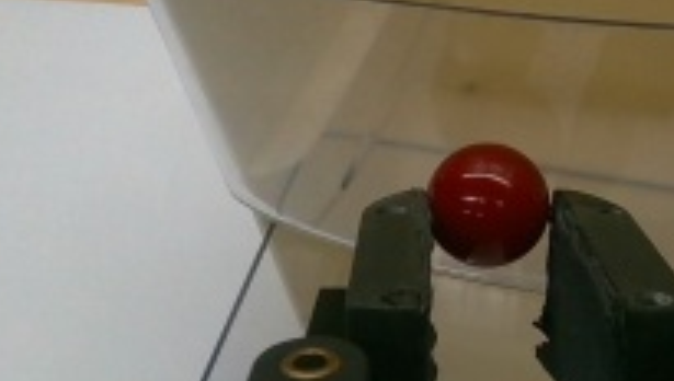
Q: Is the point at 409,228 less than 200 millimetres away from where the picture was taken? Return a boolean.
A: true
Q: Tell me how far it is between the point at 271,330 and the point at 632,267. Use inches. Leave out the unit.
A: 7.5
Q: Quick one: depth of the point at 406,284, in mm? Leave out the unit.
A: 80
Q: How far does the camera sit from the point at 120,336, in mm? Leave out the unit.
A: 268
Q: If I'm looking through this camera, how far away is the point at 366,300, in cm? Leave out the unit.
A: 7.7
